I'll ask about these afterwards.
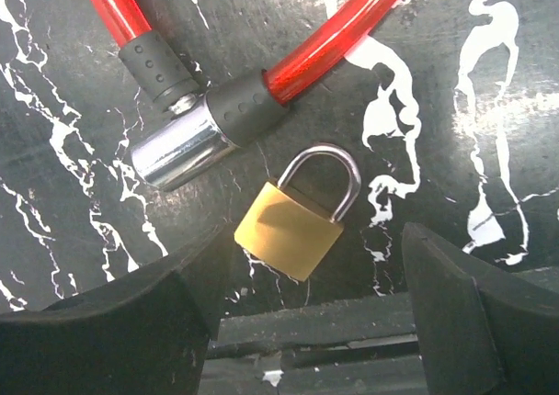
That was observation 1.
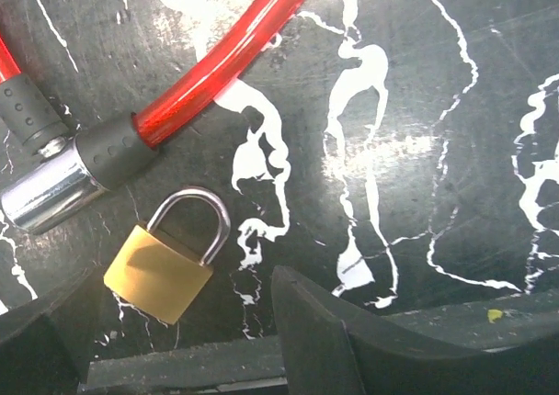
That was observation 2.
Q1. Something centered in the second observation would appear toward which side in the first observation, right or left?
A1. right

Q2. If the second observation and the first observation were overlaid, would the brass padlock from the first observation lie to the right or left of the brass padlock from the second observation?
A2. right

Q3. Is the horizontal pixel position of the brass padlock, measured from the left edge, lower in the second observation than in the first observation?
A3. yes

